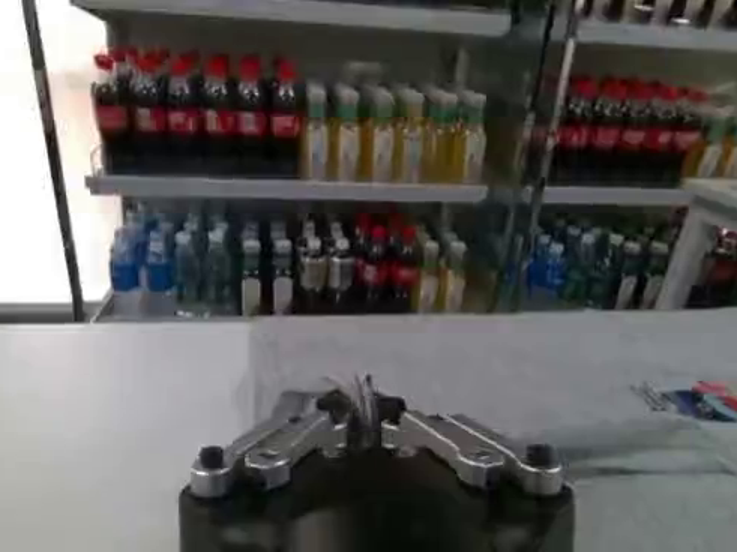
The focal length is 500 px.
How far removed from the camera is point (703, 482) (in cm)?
27.3

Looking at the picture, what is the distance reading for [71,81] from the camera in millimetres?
1477

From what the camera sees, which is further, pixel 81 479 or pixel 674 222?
pixel 674 222

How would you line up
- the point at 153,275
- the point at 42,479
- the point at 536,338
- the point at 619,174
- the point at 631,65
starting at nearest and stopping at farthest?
the point at 42,479 → the point at 536,338 → the point at 153,275 → the point at 619,174 → the point at 631,65

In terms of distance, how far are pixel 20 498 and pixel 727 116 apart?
1.549 metres

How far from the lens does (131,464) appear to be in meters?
0.239

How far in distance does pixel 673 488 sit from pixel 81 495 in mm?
295

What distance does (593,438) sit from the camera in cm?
29.5

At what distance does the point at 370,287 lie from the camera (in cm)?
122.4

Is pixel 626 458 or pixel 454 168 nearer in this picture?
pixel 626 458

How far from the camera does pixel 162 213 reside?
124.6 cm

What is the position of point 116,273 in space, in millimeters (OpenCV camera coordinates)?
(-577, -5, 1087)

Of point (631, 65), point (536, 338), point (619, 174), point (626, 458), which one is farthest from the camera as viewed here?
point (631, 65)

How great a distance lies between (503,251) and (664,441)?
2.894 ft

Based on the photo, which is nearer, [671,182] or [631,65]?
[671,182]

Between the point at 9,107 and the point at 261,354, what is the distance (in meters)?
1.667

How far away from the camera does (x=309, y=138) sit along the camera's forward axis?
3.530ft

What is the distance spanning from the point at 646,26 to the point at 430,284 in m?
0.730

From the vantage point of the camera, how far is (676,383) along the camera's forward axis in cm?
35.9

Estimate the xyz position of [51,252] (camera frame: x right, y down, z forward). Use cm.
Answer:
(-113.1, -8.3, 167.6)

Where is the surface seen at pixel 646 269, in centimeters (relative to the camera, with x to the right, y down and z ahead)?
(72.6, -1.7, 135.8)

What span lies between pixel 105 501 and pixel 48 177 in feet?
5.641

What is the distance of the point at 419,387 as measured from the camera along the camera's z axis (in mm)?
322
